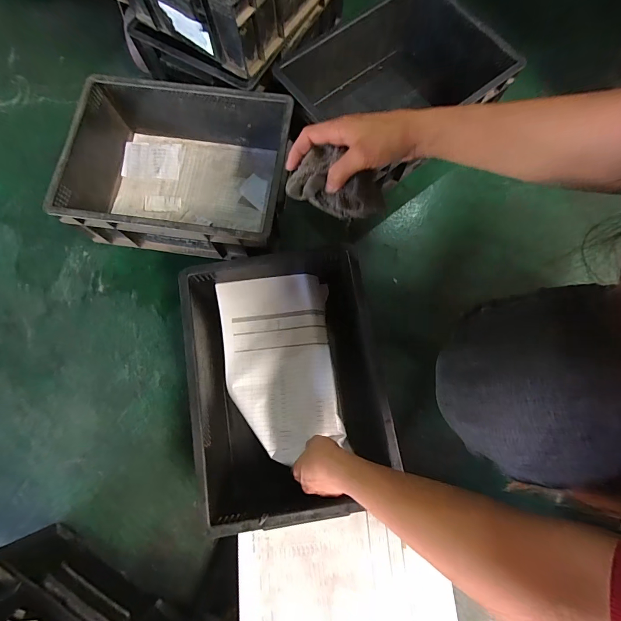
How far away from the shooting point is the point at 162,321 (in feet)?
1.852

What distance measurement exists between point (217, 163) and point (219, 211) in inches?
3.95

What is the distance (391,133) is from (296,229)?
300 millimetres

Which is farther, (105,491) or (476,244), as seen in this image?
(476,244)

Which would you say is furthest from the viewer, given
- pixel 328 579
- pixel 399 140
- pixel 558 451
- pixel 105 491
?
pixel 105 491

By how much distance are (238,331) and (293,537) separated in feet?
1.018

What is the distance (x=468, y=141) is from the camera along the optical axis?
30.8 centimetres

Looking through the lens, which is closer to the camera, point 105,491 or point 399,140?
point 399,140

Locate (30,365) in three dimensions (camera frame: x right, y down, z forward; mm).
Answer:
(-458, 90, 555)

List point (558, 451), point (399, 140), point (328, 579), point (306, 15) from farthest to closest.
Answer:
1. point (306, 15)
2. point (328, 579)
3. point (399, 140)
4. point (558, 451)

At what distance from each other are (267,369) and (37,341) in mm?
393

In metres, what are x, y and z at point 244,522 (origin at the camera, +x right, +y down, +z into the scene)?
(-0.077, 0.249, 0.398)

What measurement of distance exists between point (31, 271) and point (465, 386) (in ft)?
2.304

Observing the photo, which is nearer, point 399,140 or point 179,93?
point 399,140

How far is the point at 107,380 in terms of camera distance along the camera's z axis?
1.810ft

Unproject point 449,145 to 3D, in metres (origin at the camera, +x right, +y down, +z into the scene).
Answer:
(0.129, -0.152, 0.314)

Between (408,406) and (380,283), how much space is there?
20.7cm

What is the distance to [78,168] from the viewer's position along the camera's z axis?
0.548m

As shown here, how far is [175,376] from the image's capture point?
1.776ft

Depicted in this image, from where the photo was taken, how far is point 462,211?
61.6 cm

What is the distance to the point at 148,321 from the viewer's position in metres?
0.567

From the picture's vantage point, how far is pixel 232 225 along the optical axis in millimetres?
599

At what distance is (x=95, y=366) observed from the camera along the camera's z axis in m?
0.556
